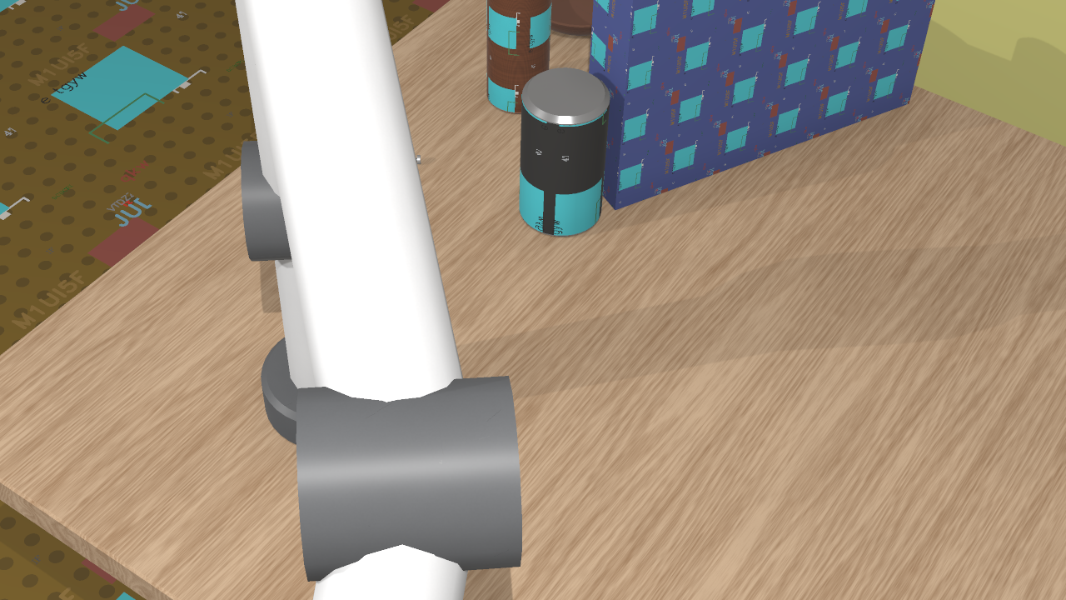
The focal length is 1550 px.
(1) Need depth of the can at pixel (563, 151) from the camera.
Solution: The camera is 1.156 m from the can at pixel (563, 151).
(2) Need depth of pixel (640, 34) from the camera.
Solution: The camera is 1.127 m from pixel (640, 34).
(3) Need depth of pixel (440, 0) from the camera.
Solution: The camera is 2.644 m from pixel (440, 0).
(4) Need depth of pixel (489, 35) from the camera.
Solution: The camera is 1.284 m from pixel (489, 35).
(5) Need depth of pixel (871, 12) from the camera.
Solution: The camera is 1.241 m from pixel (871, 12).
